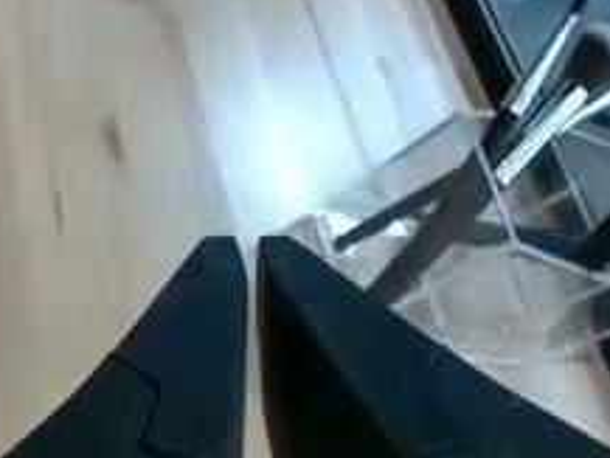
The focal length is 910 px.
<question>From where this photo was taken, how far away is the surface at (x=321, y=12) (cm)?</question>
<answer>45.4</answer>
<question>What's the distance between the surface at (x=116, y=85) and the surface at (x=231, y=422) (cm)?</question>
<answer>27.7</answer>
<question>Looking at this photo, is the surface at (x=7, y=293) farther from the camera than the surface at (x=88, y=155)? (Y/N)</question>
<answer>N.</answer>
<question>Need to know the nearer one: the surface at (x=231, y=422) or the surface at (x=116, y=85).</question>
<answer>surface at (x=231, y=422)</answer>
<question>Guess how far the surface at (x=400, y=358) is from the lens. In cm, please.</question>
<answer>7.8</answer>
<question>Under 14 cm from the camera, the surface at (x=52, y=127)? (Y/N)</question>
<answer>N.</answer>
